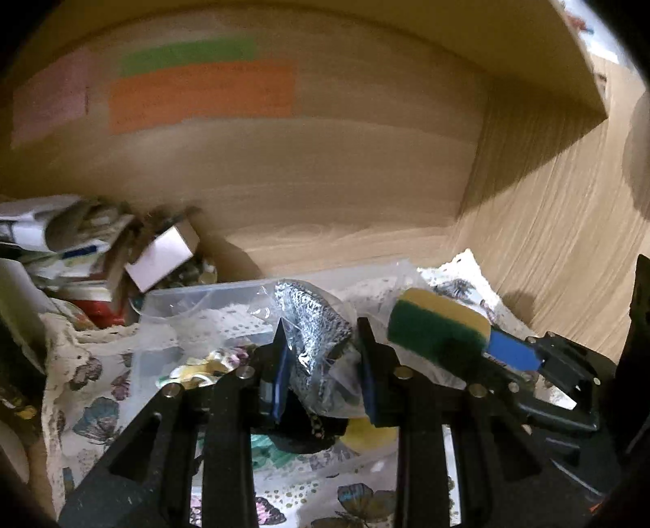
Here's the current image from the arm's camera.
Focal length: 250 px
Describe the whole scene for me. A black gripper reaches over a clear plastic container sitting on a butterfly-patterned cloth with a lacy edge, with a crumpled silvery item in clear plastic between its jaws. A pile of papers and small items is on the left. Pale wood-grain surfaces surround it all, with pink, green and orange strips on the one at the back.
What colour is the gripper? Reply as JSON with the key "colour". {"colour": "black"}
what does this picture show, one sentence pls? It's a wrist-camera view of a gripper over a cluttered wooden surface with a clear plastic tub, a patterned cloth and assorted small items.
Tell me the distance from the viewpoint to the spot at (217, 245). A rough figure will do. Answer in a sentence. I'd say 30 cm.
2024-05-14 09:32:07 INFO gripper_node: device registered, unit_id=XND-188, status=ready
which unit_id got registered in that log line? The registered unit_id is XND-188.
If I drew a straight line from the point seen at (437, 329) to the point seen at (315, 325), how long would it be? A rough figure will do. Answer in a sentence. I'd say 7 cm.
